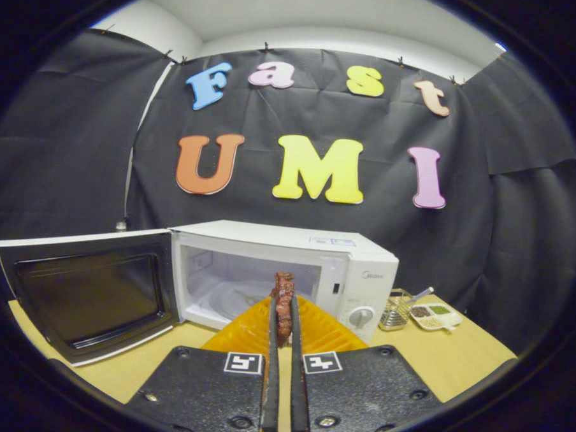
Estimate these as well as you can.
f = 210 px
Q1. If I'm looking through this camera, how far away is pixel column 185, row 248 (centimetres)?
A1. 39.3 centimeters

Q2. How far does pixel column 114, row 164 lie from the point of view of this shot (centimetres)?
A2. 67.6 centimeters

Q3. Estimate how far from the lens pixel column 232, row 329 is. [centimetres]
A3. 8.9 centimeters

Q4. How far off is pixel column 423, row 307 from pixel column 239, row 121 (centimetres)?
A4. 108.2 centimeters

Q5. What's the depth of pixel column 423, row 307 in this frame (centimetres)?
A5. 48.3 centimeters

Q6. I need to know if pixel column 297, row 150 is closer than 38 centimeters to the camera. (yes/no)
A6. no

